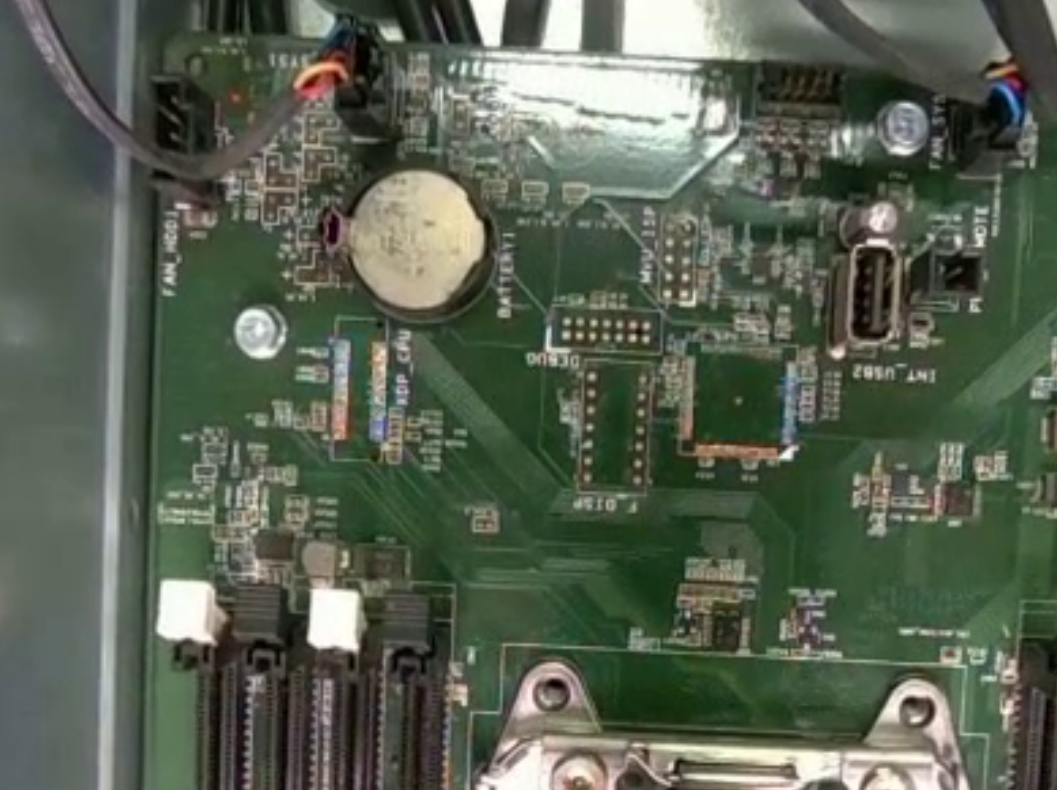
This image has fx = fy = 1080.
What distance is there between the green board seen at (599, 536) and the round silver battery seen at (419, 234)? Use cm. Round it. 5 cm
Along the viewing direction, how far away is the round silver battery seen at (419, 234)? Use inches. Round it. 6 in
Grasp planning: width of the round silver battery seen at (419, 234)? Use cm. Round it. 2 cm
